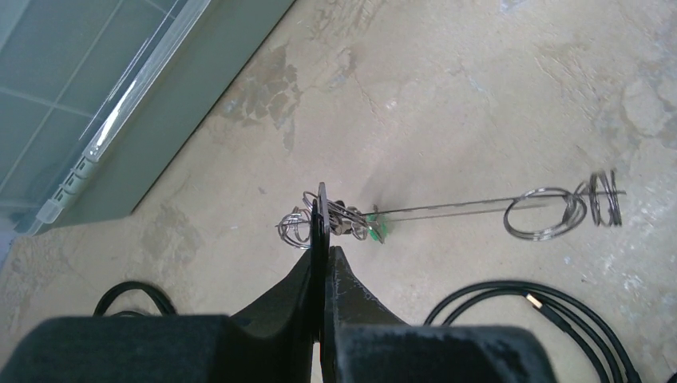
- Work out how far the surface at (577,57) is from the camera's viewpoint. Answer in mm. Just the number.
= 277
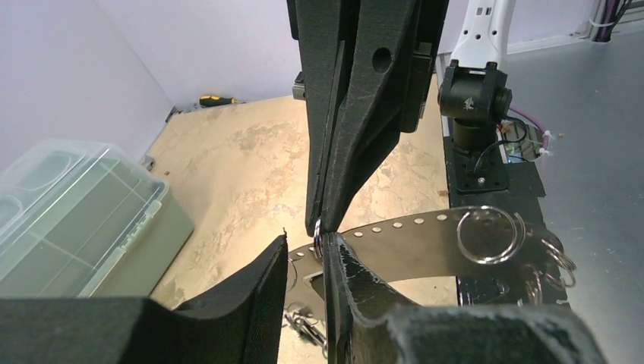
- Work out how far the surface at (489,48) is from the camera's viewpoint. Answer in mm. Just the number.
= 403
